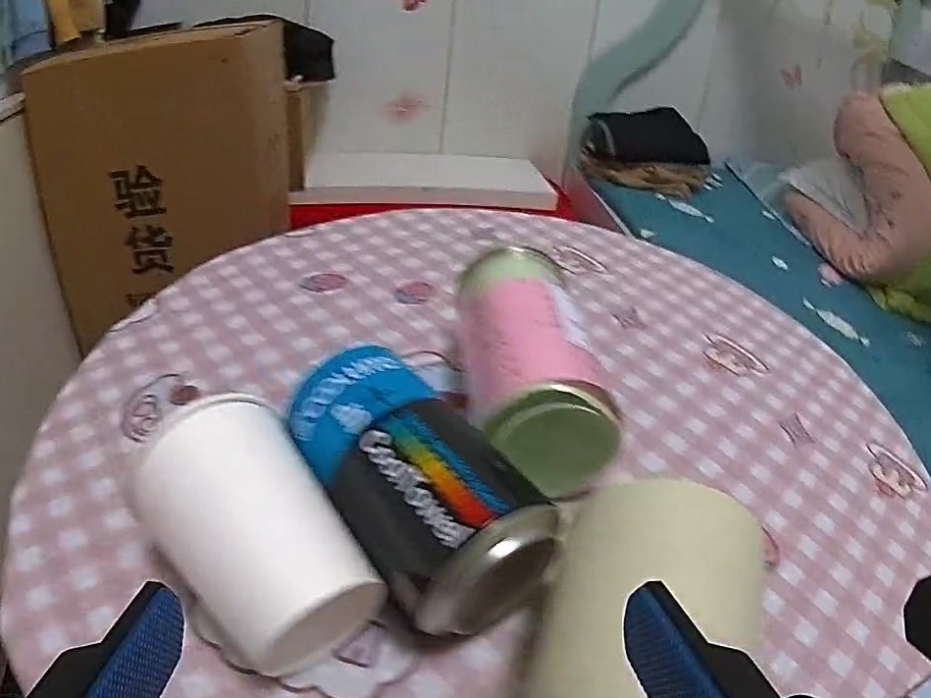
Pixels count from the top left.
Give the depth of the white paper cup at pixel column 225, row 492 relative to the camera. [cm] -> Close to 19.7 centimetres.
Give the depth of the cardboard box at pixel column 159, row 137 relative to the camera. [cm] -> Close to 88.9 centimetres.
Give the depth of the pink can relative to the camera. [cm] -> Close to 24.3 centimetres.
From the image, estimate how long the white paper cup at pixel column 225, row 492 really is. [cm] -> About 10.5 centimetres, I think.
